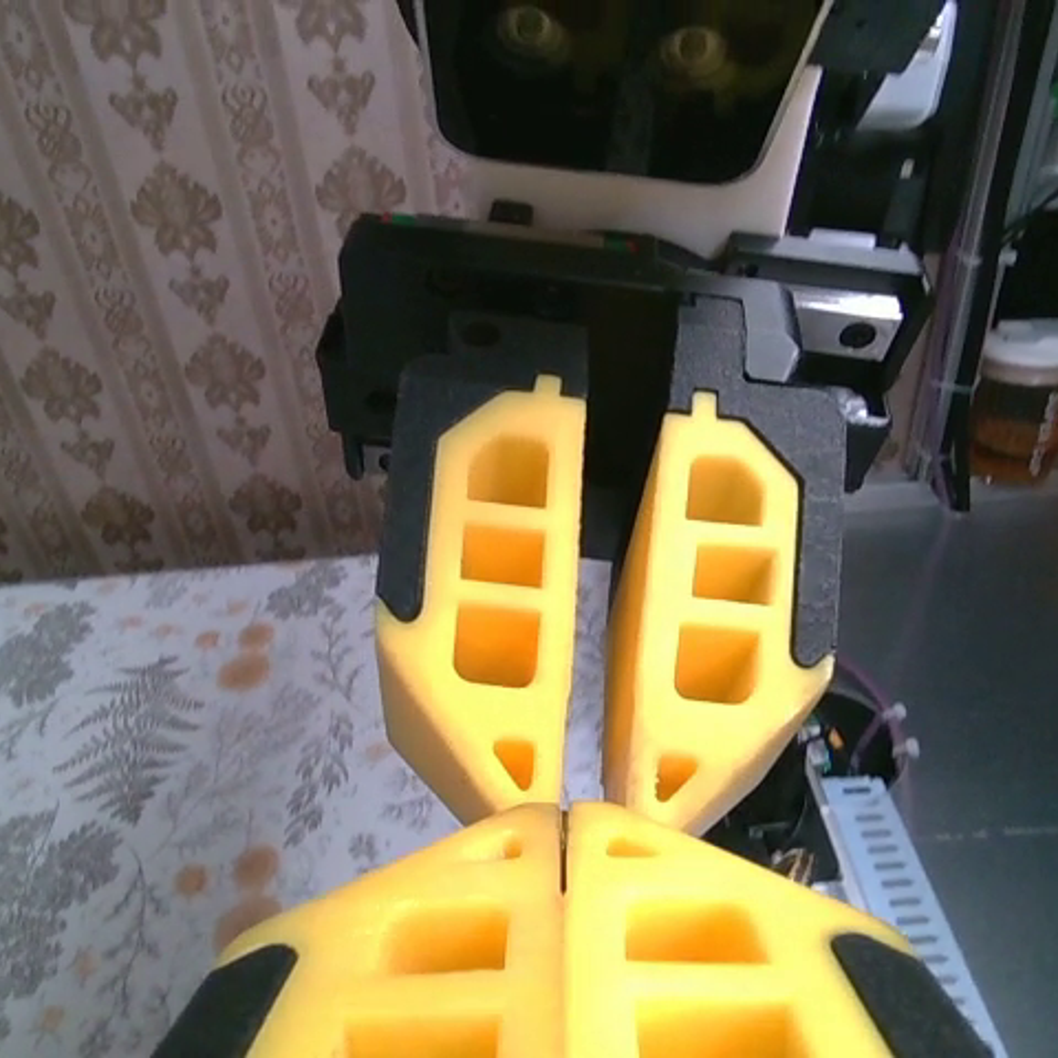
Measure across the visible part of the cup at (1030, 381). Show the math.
Real span ≈ 14.4 cm
Endpoints: (1009, 481), (1044, 319)
Span in pixels = √((1044 − 1009)² + (481 − 319)²) = 166 px
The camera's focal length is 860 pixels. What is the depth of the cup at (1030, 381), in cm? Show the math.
Depth = focal length × real span / span in pixels = 860 × 14.4 / 166 = 74.6 cm
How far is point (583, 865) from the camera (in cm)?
7.6
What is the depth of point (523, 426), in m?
0.119
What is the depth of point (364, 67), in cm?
59.9
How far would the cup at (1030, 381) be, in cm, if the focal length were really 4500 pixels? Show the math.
Depth = focal length × real span / span in pixels = 4500 × 14.4 / 166 = 390.4 cm
